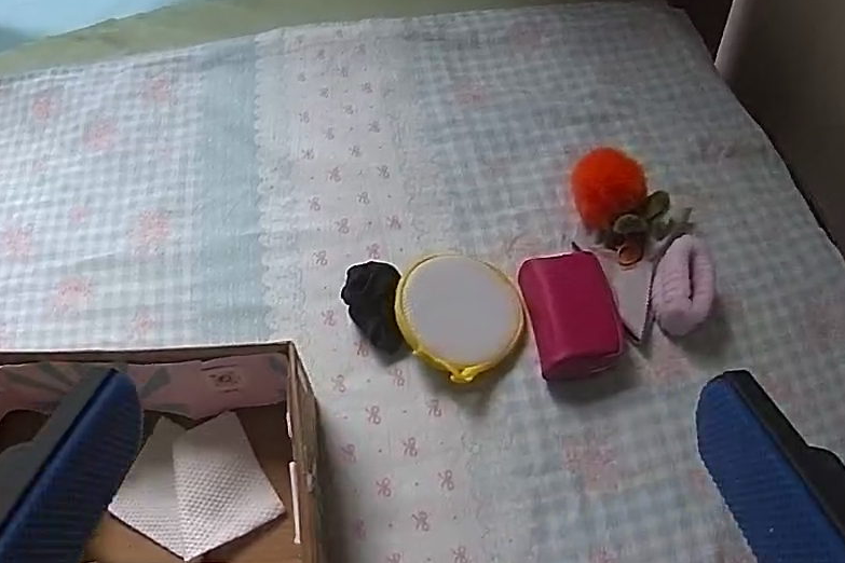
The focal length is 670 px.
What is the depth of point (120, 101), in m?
0.747
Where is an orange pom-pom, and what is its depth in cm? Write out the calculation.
Location: (607, 183)
Edges: (575, 206), (637, 162)
Span in the image = √((637 - 575)² + (206 - 162)²) = 76 px
Real span ≈ 6.9 cm
Distance from the camera = focal length · real span / span in the image = 670 · 6.9 / 76 = 60.8 cm
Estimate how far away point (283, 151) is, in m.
0.687
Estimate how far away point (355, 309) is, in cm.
54.4
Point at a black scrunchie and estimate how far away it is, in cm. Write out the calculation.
Location: (367, 296)
Edges: (369, 262), (375, 347)
Span in the image = √((375 - 369)² + (347 - 262)²) = 85 px
Real span ≈ 7.1 cm
Distance from the camera = focal length · real span / span in the image = 670 · 7.1 / 85 = 56.0 cm
